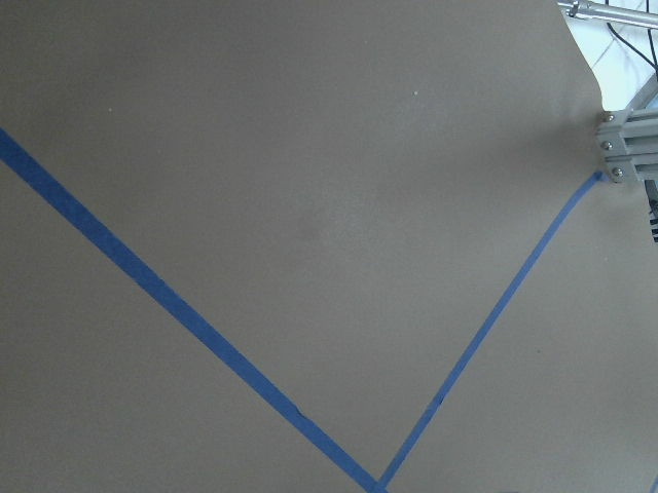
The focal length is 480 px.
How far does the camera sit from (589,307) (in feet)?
1.57

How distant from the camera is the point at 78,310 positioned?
0.797 ft

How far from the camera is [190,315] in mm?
273

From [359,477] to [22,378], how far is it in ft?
0.75

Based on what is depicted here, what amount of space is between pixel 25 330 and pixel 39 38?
14.0 centimetres

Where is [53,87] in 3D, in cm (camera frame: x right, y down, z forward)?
(-13.3, -7.8, 22.9)

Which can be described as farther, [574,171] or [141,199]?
[574,171]

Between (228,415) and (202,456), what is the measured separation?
0.03m

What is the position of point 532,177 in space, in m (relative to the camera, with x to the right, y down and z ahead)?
(0.177, -0.062, 0.416)

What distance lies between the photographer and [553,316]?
448mm

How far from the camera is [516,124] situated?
40.0 centimetres

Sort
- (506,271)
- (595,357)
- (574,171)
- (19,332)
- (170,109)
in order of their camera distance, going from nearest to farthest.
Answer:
(19,332) < (170,109) < (506,271) < (574,171) < (595,357)

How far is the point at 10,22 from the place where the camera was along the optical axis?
8.59 inches

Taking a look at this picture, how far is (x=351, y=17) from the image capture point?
1.019 ft

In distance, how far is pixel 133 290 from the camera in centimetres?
25.6

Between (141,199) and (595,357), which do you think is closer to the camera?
(141,199)

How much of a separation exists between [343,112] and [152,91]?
0.394ft

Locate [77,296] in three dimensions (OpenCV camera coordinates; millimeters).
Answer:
(-128, 24, 242)

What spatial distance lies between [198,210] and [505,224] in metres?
0.26

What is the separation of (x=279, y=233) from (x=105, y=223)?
0.10m

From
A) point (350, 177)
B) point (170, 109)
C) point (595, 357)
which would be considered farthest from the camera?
point (595, 357)

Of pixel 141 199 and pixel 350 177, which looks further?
pixel 350 177

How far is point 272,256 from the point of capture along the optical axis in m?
0.30
